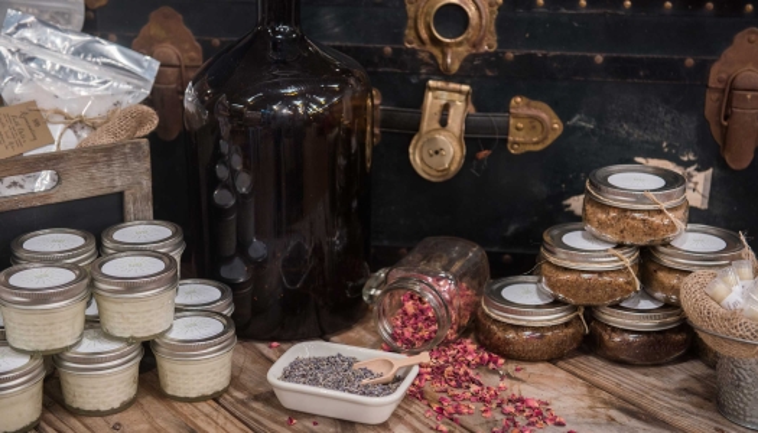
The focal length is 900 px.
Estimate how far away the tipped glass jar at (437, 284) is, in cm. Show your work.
Endpoints: (362, 291), (482, 291)
Actual size ~ 18.8 cm
Apparent size = 482 - 362 = 120 px
Depth = focal length * actual size / apparent size = 900 * 18.8 / 120 = 141.0 cm
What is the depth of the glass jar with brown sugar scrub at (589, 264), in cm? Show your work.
Endpoints: (537, 262), (638, 262)
Actual size ~ 14.9 cm
Apparent size = 638 - 537 = 101 px
Depth = focal length * actual size / apparent size = 900 * 14.9 / 101 = 132.8 cm
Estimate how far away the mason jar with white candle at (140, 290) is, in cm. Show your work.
Endpoints: (136, 250), (136, 340)
Actual size ~ 11.8 cm
Apparent size = 340 - 250 = 90 px
Depth = focal length * actual size / apparent size = 900 * 11.8 / 90 = 118.0 cm
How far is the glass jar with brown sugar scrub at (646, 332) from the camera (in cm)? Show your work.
Endpoints: (590, 328), (691, 329)
Actual size ~ 15.2 cm
Apparent size = sqrt((691 - 590)**2 + (329 - 328)**2) = 101 px
Depth = focal length * actual size / apparent size = 900 * 15.2 / 101 = 135.4 cm
